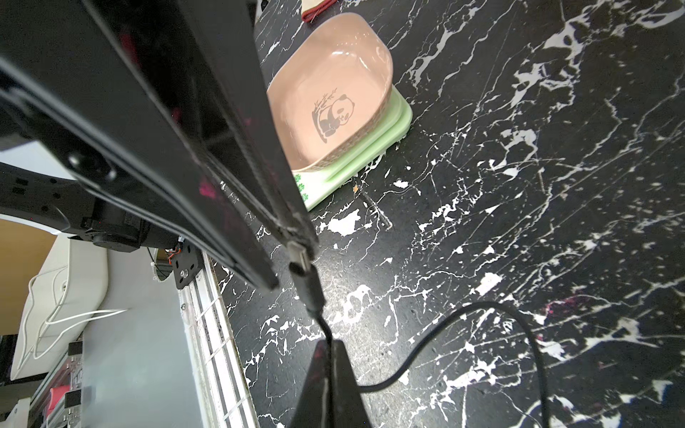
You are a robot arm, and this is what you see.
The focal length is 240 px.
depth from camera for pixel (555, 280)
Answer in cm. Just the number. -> 17.2
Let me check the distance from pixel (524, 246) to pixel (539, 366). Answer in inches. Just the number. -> 3.1
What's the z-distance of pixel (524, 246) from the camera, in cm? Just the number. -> 18.5
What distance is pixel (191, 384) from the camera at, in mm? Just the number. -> 359
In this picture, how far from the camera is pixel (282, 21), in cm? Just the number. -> 43.4
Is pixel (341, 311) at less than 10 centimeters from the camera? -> no
